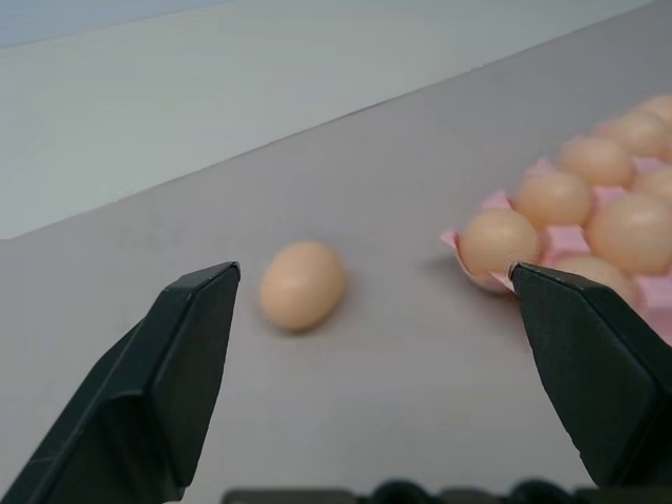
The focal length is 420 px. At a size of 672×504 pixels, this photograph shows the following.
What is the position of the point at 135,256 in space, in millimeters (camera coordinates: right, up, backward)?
(-118, -1, -241)

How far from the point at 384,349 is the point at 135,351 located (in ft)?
0.486

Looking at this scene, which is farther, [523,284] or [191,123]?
[191,123]

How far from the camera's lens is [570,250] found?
0.203 metres

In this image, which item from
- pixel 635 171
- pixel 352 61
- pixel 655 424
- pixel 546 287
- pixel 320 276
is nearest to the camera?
pixel 655 424

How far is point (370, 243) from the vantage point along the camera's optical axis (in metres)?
0.249

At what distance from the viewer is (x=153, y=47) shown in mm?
472

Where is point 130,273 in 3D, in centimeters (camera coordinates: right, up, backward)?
(-11.6, -1.0, -23.2)

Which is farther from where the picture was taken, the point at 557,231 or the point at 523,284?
the point at 557,231

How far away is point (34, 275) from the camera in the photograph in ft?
0.760

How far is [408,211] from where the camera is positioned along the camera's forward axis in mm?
268

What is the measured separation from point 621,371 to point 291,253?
15.1cm

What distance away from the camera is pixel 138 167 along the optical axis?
30.6 cm

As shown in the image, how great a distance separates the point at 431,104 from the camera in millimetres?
372

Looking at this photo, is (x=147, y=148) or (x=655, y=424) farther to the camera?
(x=147, y=148)

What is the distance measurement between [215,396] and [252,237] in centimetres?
17.9

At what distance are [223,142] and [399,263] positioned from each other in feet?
0.599

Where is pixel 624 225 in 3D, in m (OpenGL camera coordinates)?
(0.138, 0.015, -0.196)

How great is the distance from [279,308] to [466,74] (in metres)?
0.347

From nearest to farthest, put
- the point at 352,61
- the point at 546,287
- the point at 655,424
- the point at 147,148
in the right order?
the point at 655,424
the point at 546,287
the point at 147,148
the point at 352,61

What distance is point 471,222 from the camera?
0.209m

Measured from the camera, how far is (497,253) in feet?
0.646

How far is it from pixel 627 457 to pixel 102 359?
84mm
